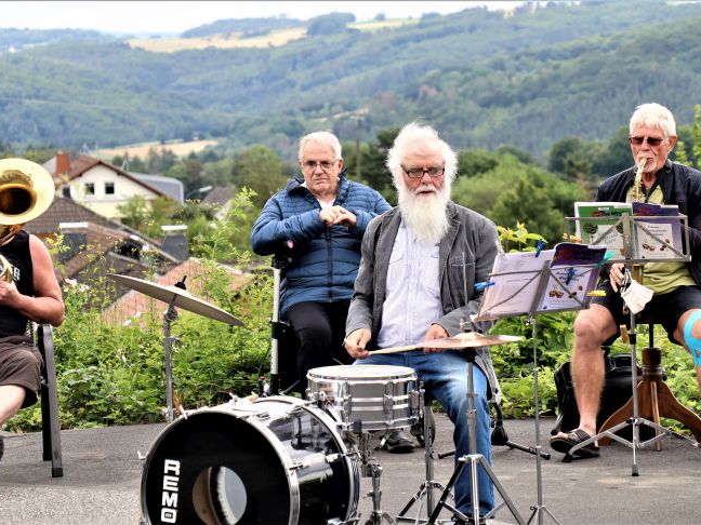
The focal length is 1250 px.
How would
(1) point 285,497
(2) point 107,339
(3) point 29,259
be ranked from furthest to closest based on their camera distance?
1. (2) point 107,339
2. (3) point 29,259
3. (1) point 285,497

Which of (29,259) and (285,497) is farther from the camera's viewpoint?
(29,259)

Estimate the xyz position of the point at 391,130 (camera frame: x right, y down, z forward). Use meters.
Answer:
(2.52, -8.22, 77.47)

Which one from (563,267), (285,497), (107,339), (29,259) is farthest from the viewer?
(107,339)

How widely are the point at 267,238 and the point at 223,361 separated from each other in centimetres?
178

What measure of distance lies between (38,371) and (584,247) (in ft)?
8.94

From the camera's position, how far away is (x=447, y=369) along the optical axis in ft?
17.1

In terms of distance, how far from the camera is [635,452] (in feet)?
20.2

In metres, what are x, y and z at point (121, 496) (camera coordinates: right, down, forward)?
(-1.06, 1.08, 5.77)

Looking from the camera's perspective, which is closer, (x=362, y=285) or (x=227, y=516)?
(x=227, y=516)

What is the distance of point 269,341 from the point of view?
27.6ft

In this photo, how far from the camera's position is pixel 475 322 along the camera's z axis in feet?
16.4

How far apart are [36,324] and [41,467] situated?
0.97m

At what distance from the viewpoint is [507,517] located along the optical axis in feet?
17.9

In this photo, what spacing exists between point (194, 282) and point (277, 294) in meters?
2.16

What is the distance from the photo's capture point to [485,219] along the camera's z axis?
5518mm

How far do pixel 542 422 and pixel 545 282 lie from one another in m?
2.61

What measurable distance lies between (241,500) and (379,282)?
1.55m

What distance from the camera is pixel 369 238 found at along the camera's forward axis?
5.68 m

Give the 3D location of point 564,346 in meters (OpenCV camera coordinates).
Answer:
(1.42, 0.56, 8.29)

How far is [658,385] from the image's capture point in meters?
6.55

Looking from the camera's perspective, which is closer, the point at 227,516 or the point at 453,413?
the point at 227,516

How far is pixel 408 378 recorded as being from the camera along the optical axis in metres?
4.65
